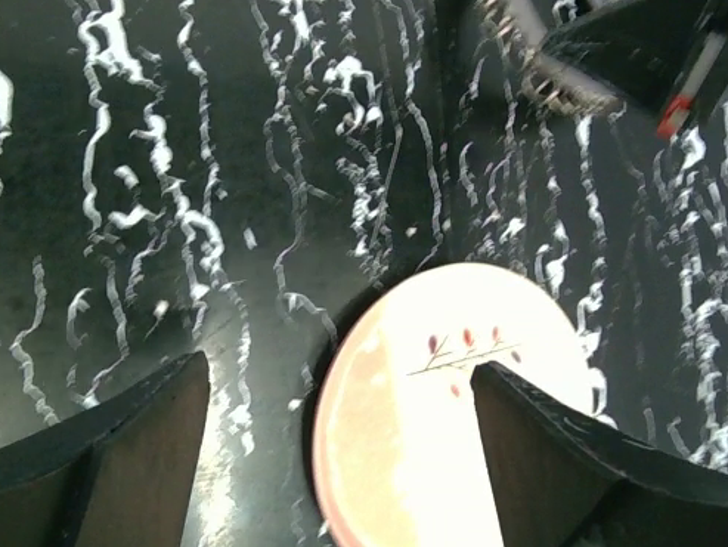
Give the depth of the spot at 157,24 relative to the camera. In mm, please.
294 millimetres
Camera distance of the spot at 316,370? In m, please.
0.328 metres
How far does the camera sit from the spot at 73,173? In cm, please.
27.4 centimetres
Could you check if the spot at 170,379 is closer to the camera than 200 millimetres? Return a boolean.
true
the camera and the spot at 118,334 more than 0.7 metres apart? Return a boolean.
false
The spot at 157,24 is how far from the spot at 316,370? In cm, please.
20.2 centimetres
